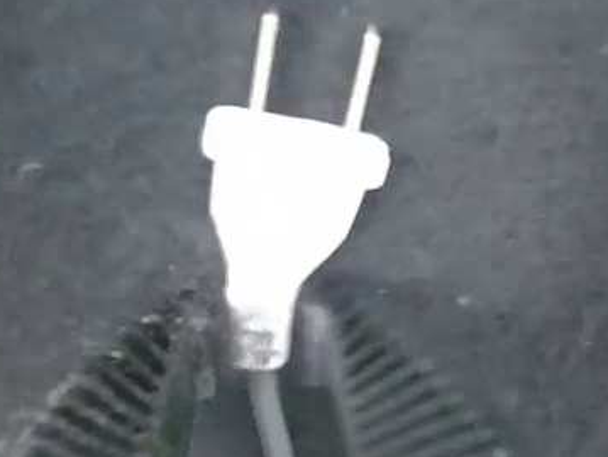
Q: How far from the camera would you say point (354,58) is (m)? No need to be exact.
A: 0.10
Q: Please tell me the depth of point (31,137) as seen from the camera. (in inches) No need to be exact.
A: 4
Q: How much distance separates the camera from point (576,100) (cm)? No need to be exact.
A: 11
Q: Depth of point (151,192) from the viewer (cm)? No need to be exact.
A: 11
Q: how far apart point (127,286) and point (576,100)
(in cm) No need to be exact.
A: 7
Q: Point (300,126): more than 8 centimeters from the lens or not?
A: Yes
